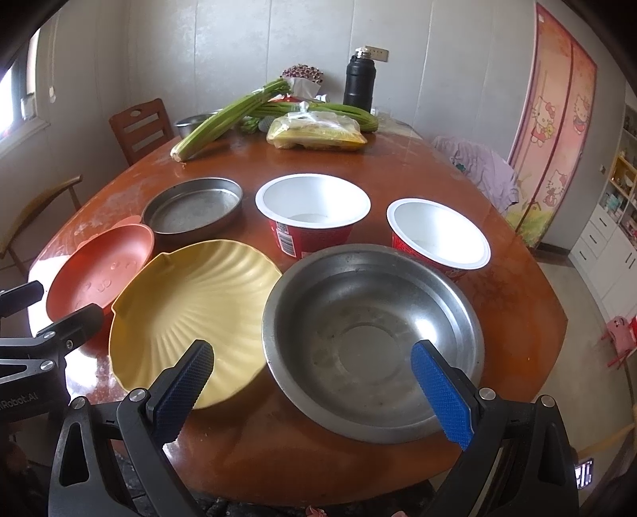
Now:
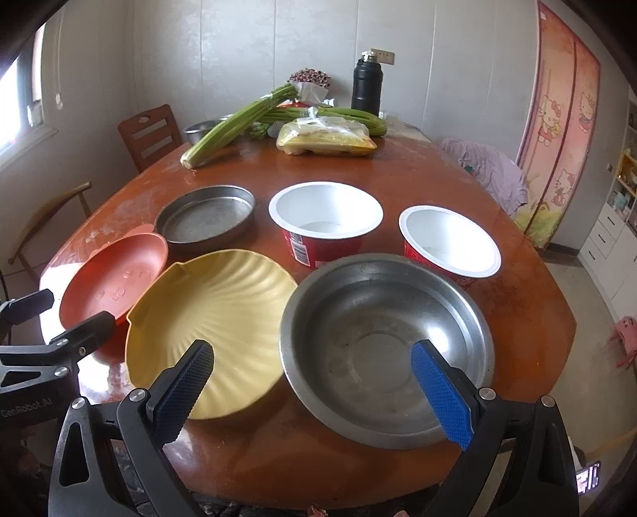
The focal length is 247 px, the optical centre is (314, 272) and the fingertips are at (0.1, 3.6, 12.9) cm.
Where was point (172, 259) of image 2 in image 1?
[158, 250]
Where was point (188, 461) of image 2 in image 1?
[172, 455]
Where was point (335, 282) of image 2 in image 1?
[320, 272]
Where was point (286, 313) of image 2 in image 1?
[269, 303]
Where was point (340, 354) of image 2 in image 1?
[326, 346]
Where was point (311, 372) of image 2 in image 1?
[295, 364]
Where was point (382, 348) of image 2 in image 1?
[368, 341]
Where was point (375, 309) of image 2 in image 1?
[362, 300]
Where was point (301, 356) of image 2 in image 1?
[285, 347]
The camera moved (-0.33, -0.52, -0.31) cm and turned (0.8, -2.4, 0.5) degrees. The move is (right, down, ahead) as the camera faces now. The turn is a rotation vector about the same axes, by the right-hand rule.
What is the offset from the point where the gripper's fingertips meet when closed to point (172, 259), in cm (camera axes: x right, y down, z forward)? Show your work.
Match in image 1: (158, 250)
Lens distortion: too large to triangulate
Depth: about 24.8 cm
Right of the camera: about -16.2 cm
Down from the camera: about -1.4 cm
From the fingertips = (right, down, depth) - fingertips = (-16.2, -1.4, 24.8) - (0.1, 3.6, 12.9) = (-16.3, -5.0, 11.9) cm
Between the fingers? no
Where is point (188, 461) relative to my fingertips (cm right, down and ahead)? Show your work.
Match in image 1: (172, 455)
Lens distortion: too large to triangulate
Depth: about 11.2 cm
Right of the camera: about -8.4 cm
Down from the camera: about 12.8 cm
From the fingertips = (right, down, depth) - fingertips = (-8.4, 12.8, 11.2) - (0.1, 3.6, 12.9) = (-8.5, 9.2, -1.7) cm
Between the fingers? no
